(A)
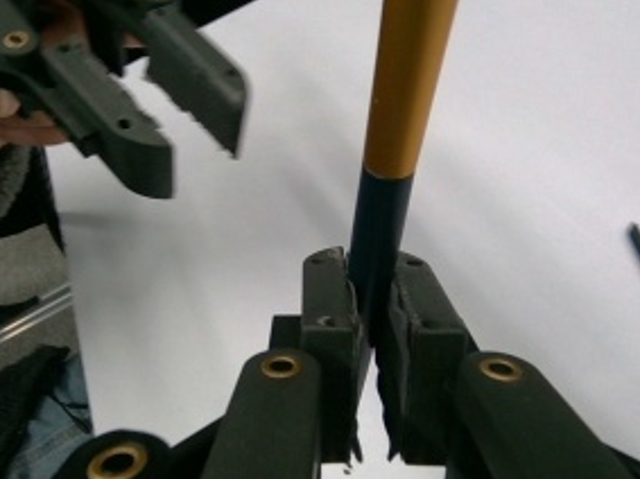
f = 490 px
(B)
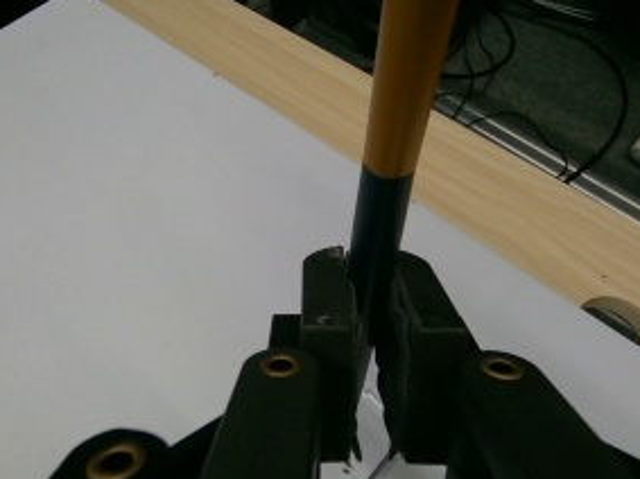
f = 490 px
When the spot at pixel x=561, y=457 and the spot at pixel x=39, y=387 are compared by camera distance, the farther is the spot at pixel x=39, y=387.
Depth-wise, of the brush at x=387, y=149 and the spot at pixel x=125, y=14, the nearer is the brush at x=387, y=149.
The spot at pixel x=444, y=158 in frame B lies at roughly 38.5 cm from the camera.
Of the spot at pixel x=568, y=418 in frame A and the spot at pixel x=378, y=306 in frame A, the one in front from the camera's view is the spot at pixel x=568, y=418 in frame A.
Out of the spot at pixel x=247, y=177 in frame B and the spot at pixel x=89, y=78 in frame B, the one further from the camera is the spot at pixel x=89, y=78 in frame B.
